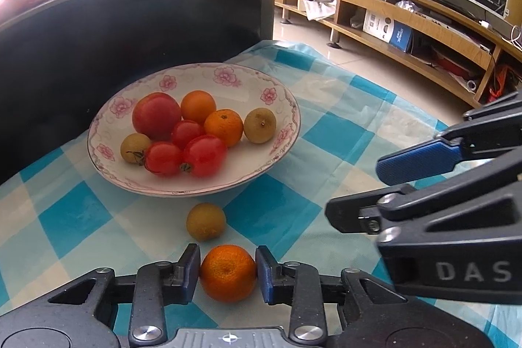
Q1. which one is shorter in length in real life, the cherry tomato @ (x=164, y=158) or the large tomato @ (x=157, y=112)?
A1. the cherry tomato

Q2. In image coordinates, is the large tomato @ (x=157, y=112) located right or left of the flowered white plate @ (x=239, y=88)?
A2. left

Q3. On screen, is the flowered white plate @ (x=239, y=88) positioned down or up compared with the cherry tomato @ (x=164, y=158)?
A3. up

Q4. To bring the flowered white plate @ (x=239, y=88) over to the red tomato @ (x=204, y=153), does the robot need to move it down or up in the image?
A4. down

